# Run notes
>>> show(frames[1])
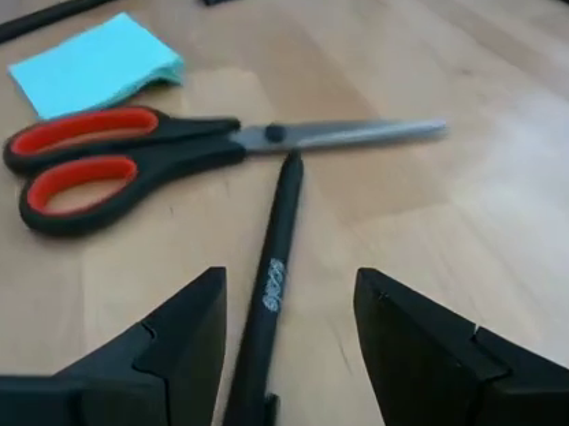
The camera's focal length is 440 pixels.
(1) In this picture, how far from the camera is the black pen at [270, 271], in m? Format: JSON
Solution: {"value_m": 0.145}
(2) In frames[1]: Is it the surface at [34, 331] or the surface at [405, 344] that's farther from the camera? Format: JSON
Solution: {"value": "surface at [34, 331]"}
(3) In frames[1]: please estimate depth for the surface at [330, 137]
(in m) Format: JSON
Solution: {"value_m": 0.200}
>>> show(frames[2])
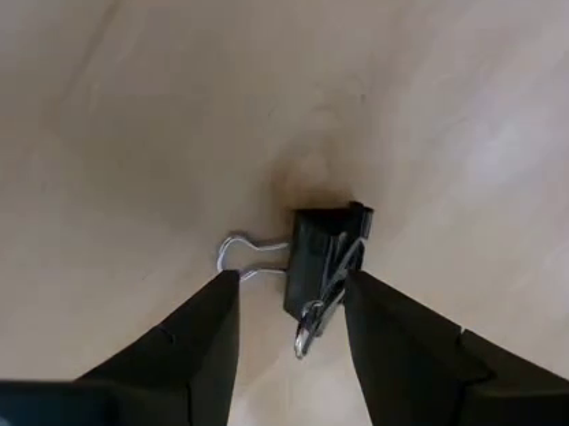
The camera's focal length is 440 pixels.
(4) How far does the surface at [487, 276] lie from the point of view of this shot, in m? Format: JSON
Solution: {"value_m": 0.154}
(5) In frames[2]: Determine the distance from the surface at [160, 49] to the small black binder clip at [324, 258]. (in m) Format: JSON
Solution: {"value_m": 0.061}
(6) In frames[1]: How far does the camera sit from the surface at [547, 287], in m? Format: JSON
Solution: {"value_m": 0.152}
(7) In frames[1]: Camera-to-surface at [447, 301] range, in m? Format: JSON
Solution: {"value_m": 0.146}
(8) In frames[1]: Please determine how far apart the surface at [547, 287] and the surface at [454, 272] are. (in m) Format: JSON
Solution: {"value_m": 0.029}
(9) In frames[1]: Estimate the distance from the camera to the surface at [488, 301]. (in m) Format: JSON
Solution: {"value_m": 0.147}
